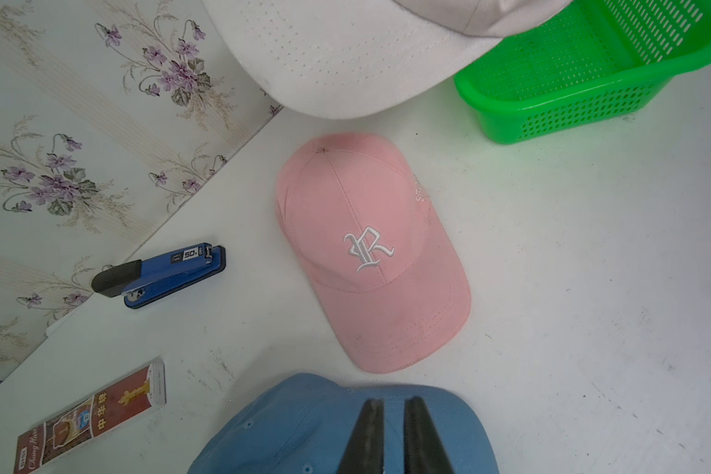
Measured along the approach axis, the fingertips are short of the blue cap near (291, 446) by 3.2in.
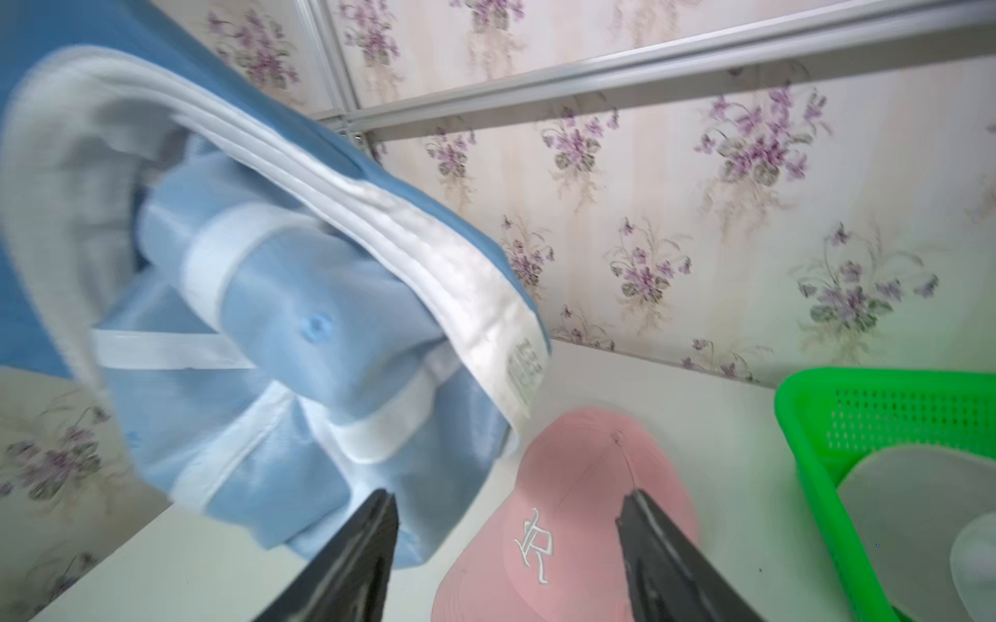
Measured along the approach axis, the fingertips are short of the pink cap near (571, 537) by 4.4in.
